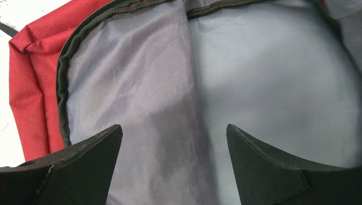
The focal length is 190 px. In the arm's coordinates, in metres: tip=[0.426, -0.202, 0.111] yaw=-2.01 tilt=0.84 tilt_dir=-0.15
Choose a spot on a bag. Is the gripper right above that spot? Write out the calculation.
Bag: pixel (30, 85)
Spot straight below the gripper: (188, 119)
Error right in the picture: about -0.209 m
Error up in the picture: about 0.036 m
Picture right, in the arm's axes = (cos(yaw), sin(yaw)) = (cos(-2.01), sin(-2.01)) = (-0.425, -0.905)
Picture up, in the arm's axes = (-sin(yaw), cos(yaw)) = (0.905, -0.425)
Move = error right * picture right + error up * picture up = -0.209 * (-0.425, -0.905) + 0.036 * (0.905, -0.425) = (0.121, 0.174) m
Goal = tip + move = (0.426, -0.202) + (0.121, 0.174) = (0.547, -0.028) m
Distance to move = sqrt(0.121^2 + 0.174^2) = 0.212 m
Lined up (within 0.02 m)? 0.212 >= 0.02, so no
